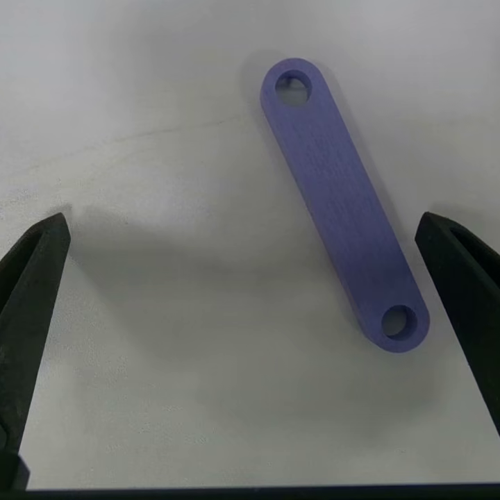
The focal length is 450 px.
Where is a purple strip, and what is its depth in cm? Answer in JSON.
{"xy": [307, 126], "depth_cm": 12.5}
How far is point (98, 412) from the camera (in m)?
0.132
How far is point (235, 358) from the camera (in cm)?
13.2
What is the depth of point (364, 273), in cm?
12.5
